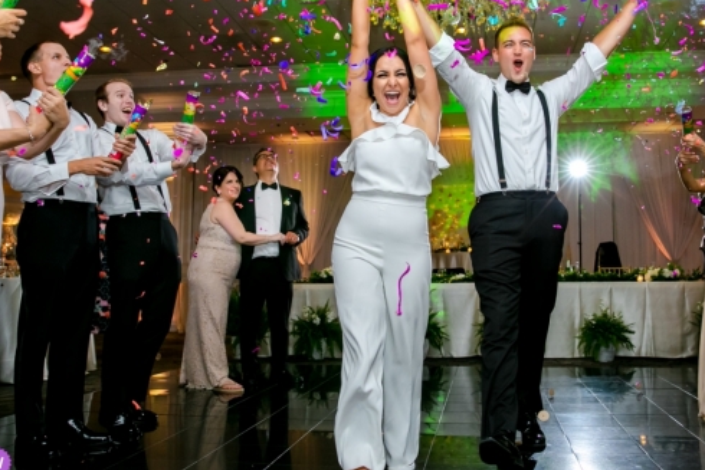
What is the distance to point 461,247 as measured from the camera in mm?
13713

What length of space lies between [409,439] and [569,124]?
12.6 meters

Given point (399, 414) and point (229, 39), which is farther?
point (229, 39)

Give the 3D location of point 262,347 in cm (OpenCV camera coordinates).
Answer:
(-105, 132, 833)

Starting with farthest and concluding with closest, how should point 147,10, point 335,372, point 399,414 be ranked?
point 147,10 → point 335,372 → point 399,414

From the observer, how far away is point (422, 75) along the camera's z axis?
294 cm

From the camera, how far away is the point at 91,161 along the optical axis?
3254 mm

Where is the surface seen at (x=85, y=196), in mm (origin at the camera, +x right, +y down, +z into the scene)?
(-1289, -192, 3469)

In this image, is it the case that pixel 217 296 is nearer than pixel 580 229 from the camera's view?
Yes

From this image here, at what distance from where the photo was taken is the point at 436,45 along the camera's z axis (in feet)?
10.4

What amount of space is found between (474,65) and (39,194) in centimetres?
939

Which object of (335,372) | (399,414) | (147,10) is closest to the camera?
(399,414)

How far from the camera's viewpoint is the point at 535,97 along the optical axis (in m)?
3.24

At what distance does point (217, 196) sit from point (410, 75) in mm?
3602

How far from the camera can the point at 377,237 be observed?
2795mm

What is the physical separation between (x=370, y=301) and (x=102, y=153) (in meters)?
1.85

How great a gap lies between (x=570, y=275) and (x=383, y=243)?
235 inches

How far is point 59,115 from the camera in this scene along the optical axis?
9.53 ft

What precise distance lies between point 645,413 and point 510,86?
252 cm

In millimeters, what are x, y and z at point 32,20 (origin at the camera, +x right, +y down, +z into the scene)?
(-4251, -2868, 9482)

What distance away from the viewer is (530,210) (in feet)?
10.0

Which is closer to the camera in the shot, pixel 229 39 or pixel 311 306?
pixel 311 306

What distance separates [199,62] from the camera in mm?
11758
